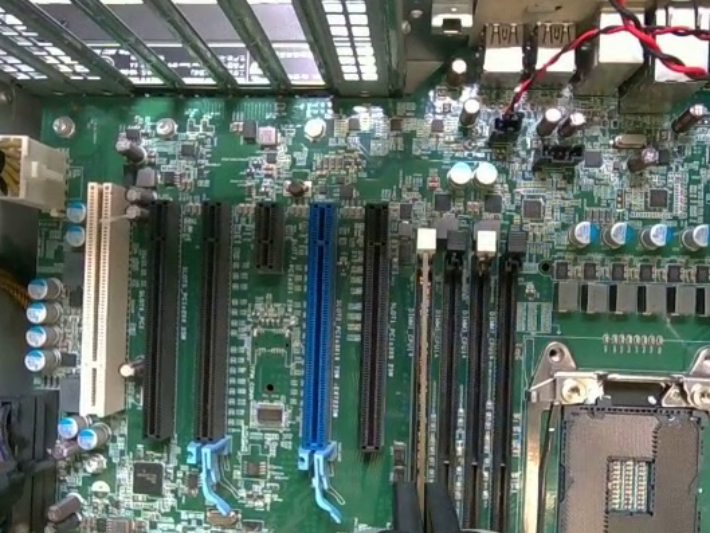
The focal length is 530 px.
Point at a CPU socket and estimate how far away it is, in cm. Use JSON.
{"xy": [630, 475], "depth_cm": 19.5}
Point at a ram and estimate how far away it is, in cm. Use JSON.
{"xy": [423, 360], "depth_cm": 19.6}
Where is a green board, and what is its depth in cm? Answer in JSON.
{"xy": [624, 172], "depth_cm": 19.7}
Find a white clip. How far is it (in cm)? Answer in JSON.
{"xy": [426, 238], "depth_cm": 18.2}
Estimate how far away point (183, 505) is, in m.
0.205
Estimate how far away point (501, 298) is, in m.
0.196
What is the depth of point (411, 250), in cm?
20.2
